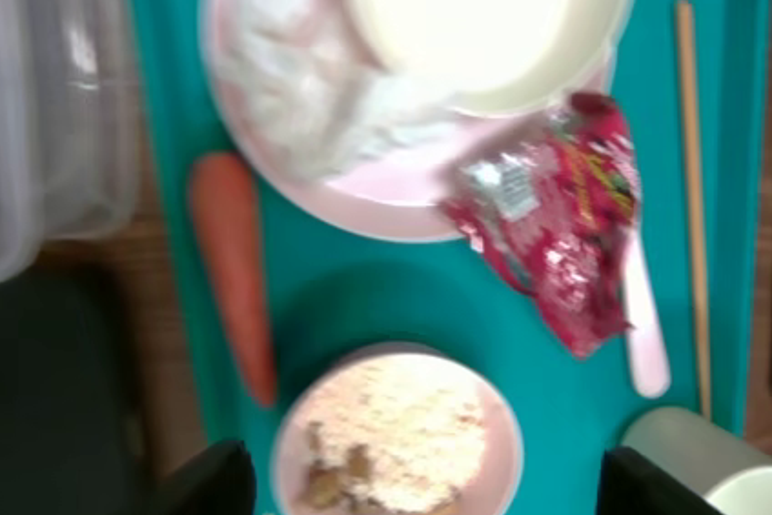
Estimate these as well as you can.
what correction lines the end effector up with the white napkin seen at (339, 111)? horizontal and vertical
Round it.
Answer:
Left by 0.04 m / up by 0.02 m.
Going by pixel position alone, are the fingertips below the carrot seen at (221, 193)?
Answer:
Yes.
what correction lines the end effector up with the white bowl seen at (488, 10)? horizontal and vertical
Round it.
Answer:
Right by 0.03 m / up by 0.06 m.
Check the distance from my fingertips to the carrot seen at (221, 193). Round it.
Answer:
~0.21 m.
